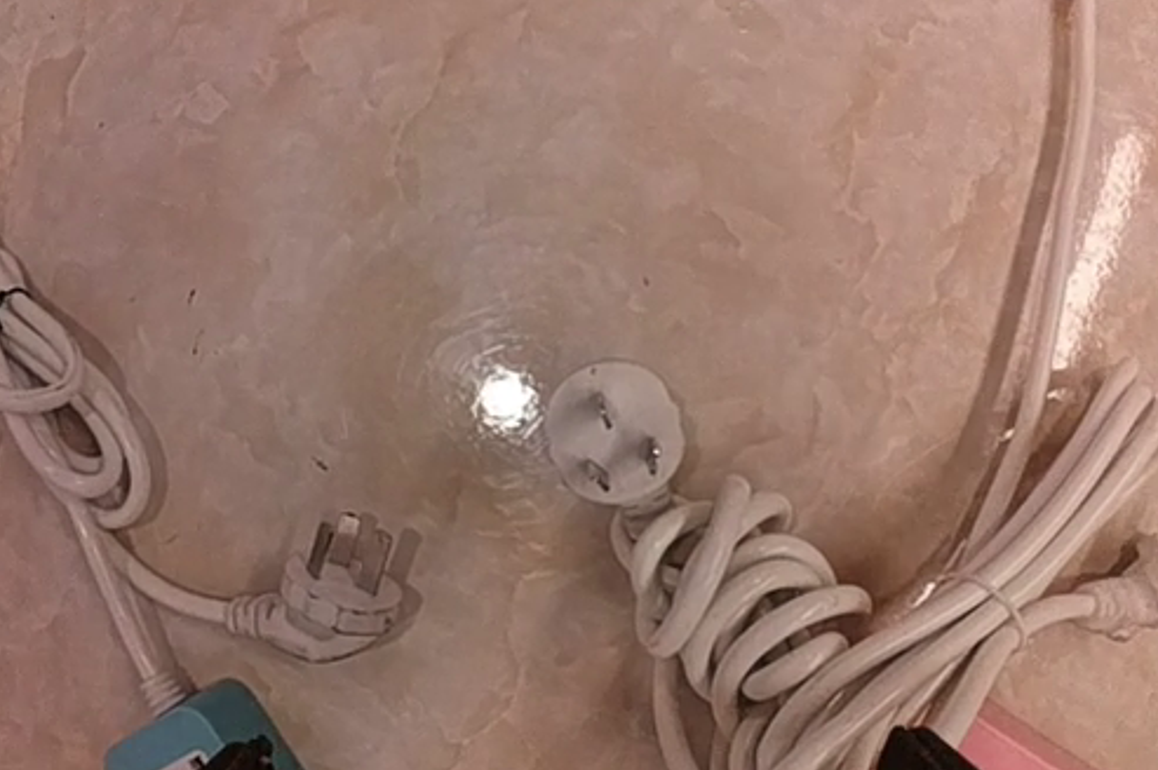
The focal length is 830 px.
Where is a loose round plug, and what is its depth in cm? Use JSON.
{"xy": [611, 440], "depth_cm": 19.9}
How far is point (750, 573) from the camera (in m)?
0.20
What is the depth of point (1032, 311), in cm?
23.6
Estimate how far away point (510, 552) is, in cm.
24.2
